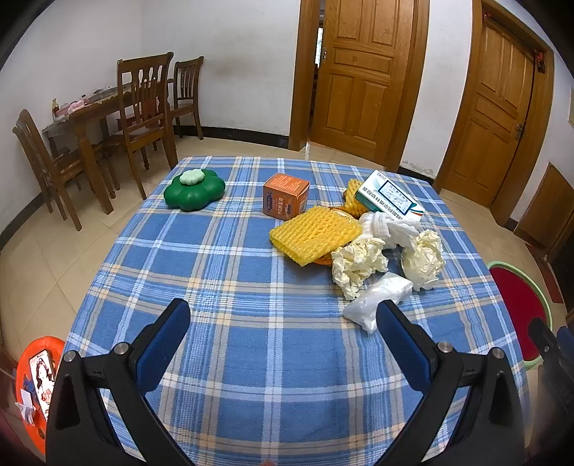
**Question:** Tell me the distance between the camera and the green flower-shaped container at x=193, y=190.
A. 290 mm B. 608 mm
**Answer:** A.

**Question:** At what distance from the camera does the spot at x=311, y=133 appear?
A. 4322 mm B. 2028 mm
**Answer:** B.

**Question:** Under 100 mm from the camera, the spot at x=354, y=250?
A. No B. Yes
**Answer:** A.

